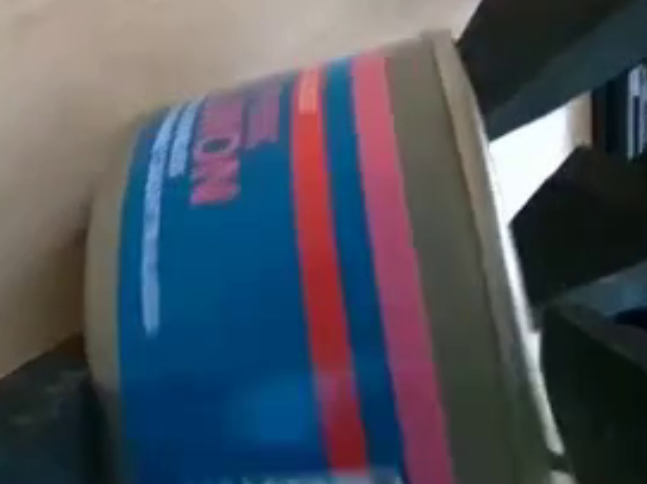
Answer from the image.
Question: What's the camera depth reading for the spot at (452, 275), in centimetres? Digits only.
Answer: 8.1

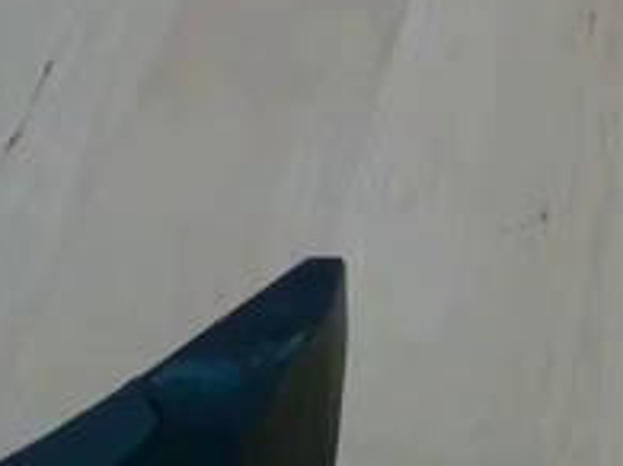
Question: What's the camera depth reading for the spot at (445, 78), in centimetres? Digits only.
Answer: 18.9

